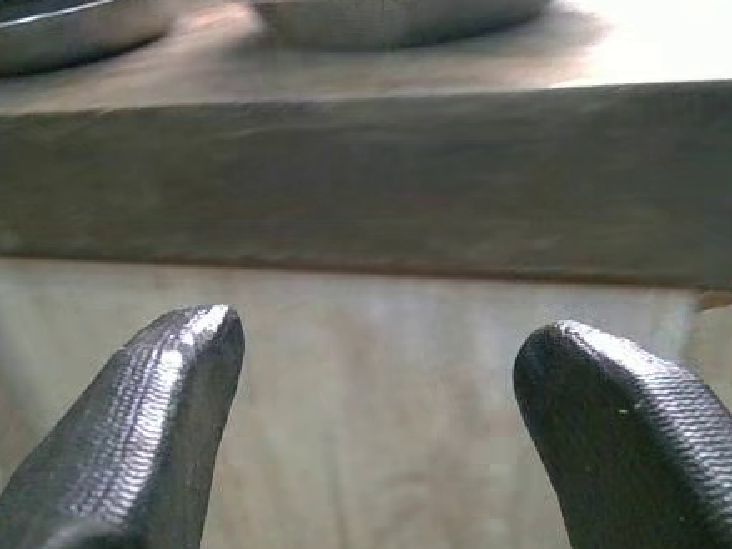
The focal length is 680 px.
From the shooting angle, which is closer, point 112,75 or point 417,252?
point 417,252

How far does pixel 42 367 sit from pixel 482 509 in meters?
0.296

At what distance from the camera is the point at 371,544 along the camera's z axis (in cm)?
45.3

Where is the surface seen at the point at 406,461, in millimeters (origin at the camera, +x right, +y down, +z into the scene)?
(23, 109, 396)

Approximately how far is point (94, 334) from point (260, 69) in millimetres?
200

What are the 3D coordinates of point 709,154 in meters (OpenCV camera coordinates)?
(0.116, -0.041, 0.232)

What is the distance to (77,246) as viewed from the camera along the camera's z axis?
12.91 inches

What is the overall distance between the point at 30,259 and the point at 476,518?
302mm

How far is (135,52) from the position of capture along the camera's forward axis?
0.372 m

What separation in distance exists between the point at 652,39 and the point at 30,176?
0.278 m

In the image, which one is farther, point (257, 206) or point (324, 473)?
point (324, 473)

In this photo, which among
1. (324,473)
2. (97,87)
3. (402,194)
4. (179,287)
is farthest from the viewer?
(324,473)

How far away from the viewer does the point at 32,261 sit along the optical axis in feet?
1.226

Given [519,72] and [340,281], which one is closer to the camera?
[519,72]

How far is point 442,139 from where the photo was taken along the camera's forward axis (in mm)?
252

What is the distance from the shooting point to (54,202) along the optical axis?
12.42 inches

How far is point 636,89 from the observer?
228mm

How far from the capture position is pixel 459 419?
0.365 m

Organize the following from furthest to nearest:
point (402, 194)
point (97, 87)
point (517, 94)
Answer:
point (97, 87) → point (402, 194) → point (517, 94)

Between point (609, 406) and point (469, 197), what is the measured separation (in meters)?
0.189

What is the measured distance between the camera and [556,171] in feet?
0.815

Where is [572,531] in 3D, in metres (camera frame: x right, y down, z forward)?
(0.027, 0.033, 0.088)

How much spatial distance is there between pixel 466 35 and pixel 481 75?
53mm
